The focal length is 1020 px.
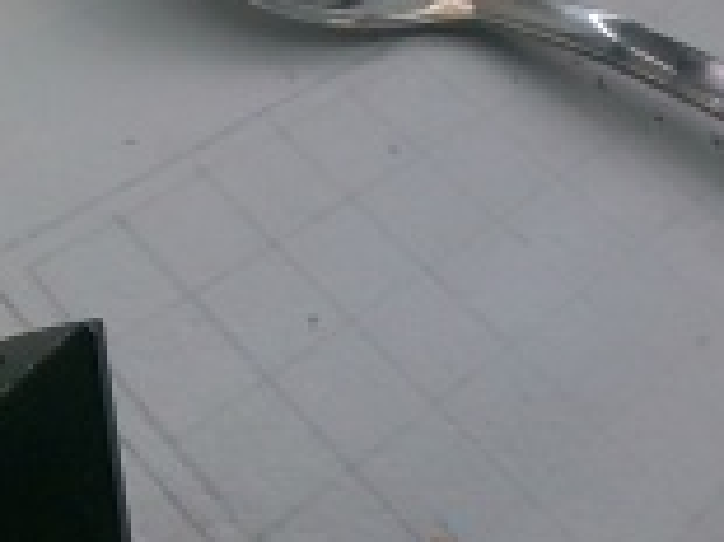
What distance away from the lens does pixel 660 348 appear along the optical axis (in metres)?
0.19

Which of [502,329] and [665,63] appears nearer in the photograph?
[502,329]

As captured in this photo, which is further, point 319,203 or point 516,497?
point 319,203

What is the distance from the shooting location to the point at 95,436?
0.303ft

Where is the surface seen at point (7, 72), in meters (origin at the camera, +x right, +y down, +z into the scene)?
(-0.075, -0.042, 0.232)

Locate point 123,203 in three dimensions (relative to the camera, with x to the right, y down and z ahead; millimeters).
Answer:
(-46, -13, 211)

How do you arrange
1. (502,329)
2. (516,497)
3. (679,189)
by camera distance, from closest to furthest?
(516,497), (502,329), (679,189)

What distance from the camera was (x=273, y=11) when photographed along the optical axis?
239mm

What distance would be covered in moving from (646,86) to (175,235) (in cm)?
11.5

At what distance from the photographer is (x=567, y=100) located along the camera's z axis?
234mm

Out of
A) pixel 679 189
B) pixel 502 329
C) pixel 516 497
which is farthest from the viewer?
pixel 679 189

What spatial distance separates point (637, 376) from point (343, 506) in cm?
6.1

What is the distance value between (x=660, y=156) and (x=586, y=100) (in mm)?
23

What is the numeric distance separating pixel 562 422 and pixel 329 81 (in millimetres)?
98

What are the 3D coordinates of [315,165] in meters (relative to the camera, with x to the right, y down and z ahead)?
(-0.009, -0.022, 0.219)

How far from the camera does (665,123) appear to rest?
9.06 inches

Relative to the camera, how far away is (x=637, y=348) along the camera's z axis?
0.19m

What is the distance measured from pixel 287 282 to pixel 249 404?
2.7cm

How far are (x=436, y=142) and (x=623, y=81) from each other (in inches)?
2.01

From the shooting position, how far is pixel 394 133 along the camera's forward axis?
22.5cm

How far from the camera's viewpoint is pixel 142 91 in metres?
0.23

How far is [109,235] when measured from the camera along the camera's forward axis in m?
0.21

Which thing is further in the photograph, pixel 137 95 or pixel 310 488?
pixel 137 95
